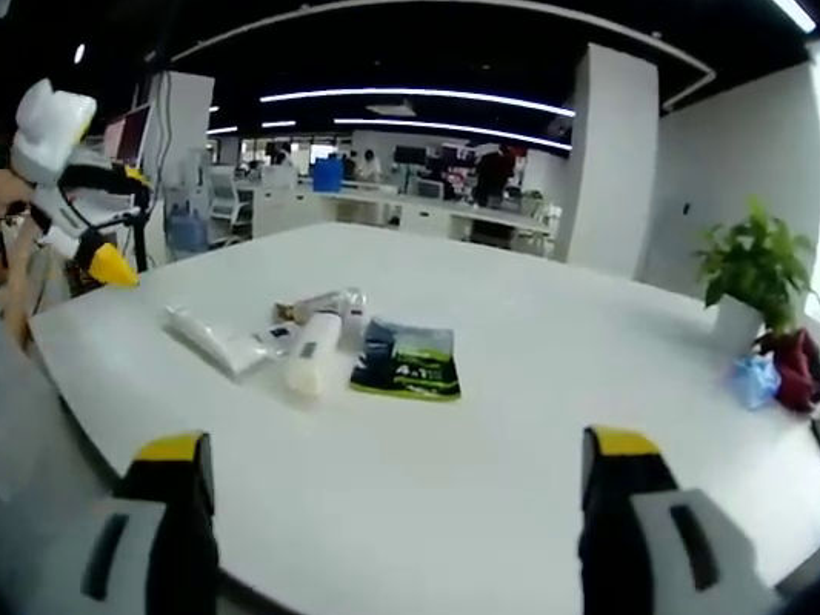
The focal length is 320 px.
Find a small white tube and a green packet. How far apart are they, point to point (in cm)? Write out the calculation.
Small white tube: pixel (316, 345), depth: about 31.2 cm
Green packet: pixel (405, 362), depth: about 36.8 cm
Difference across the image: about 9.4 cm
Depth difference = 36.8 - 31.2 = 5.6 cm
Distance = sqrt(difference across the image^2 + depth difference^2) = sqrt(9.4^2 + 5.6^2) = 10.9 cm
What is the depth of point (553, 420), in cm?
28.4
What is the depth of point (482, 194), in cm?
381.3
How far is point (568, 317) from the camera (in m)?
0.56
